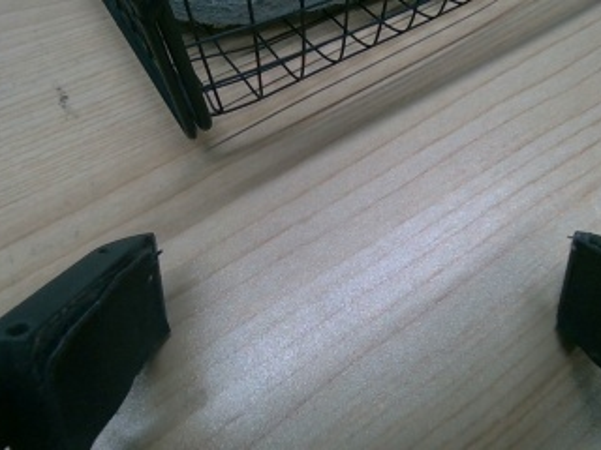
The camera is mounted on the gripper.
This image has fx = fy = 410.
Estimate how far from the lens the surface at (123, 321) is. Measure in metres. 0.071 m
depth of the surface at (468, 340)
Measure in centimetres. 9.4 cm
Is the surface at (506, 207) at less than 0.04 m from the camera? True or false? False
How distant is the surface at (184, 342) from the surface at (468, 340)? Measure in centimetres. 6.6 cm
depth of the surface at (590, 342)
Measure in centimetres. 7.7 cm
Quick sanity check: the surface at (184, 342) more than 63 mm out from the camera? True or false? True
